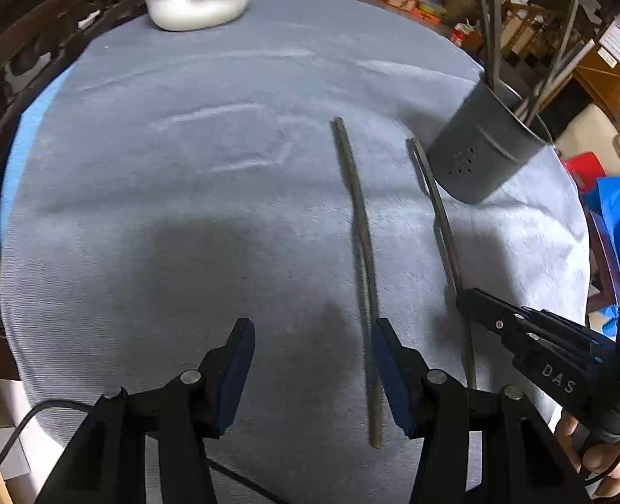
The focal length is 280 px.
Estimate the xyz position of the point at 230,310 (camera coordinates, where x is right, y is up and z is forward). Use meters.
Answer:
(-0.044, -0.032, 0.146)

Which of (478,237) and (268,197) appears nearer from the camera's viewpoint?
(268,197)

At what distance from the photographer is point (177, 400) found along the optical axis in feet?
0.212

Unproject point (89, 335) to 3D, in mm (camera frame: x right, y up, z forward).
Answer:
(-131, -49, 118)

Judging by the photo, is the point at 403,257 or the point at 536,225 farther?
the point at 536,225

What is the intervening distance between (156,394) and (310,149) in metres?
0.191

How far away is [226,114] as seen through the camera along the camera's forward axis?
0.205 metres

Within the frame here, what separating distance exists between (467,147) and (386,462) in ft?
0.750

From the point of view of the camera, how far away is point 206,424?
2.46 inches

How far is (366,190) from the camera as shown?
7.84 inches

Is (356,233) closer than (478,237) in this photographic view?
Yes

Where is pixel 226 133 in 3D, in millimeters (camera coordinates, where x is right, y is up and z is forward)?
(-66, 94, 196)

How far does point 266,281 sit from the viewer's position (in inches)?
6.18

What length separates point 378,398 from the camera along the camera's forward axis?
0.461ft

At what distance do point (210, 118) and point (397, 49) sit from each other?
344mm

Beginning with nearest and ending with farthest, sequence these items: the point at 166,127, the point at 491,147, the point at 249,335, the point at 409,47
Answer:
the point at 249,335 < the point at 491,147 < the point at 166,127 < the point at 409,47

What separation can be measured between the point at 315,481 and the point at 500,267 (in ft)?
0.724

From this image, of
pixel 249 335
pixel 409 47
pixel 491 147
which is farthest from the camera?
pixel 409 47

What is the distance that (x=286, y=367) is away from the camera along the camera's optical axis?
13.9 centimetres

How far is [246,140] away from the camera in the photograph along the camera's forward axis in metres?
0.197

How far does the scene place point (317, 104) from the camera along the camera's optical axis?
0.231 metres

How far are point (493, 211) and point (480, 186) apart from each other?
0.159ft

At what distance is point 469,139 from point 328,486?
0.255 metres
